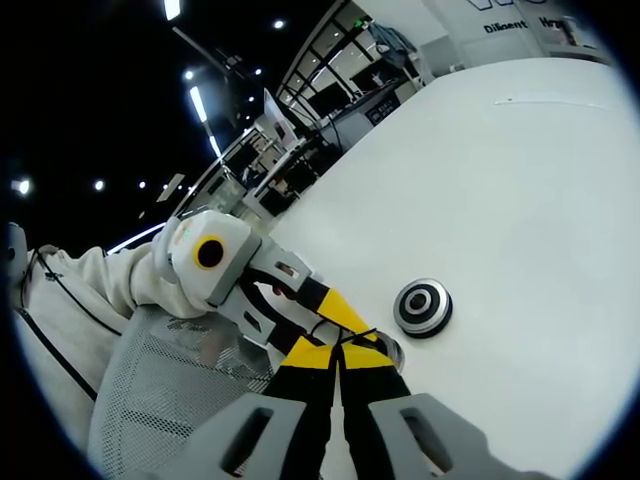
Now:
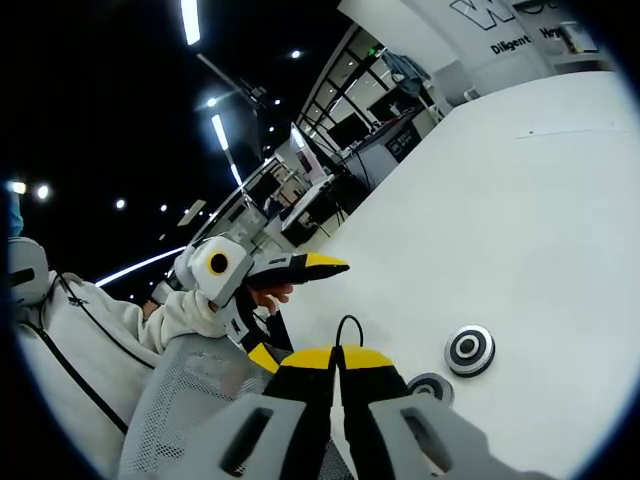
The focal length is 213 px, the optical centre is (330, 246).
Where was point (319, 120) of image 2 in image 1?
[300, 90]
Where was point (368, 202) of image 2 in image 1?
[338, 165]
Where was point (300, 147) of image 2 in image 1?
[274, 114]
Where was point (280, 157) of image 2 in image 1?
[260, 127]
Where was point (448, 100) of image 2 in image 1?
[433, 73]
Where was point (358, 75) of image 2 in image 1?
[343, 46]
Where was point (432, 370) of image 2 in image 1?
[378, 328]
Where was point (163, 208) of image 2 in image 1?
[142, 185]
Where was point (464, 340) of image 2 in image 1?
[415, 295]
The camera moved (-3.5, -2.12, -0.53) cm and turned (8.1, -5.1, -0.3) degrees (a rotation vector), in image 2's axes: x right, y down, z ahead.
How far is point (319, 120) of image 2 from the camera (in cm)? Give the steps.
In image 1: (300, 90)
Lens distortion: too large to triangulate
Depth by eye ≈ 430.3 cm
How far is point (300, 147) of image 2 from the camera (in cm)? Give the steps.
In image 1: (274, 114)
Lens distortion: too large to triangulate
Depth by eye ≈ 78.0 cm
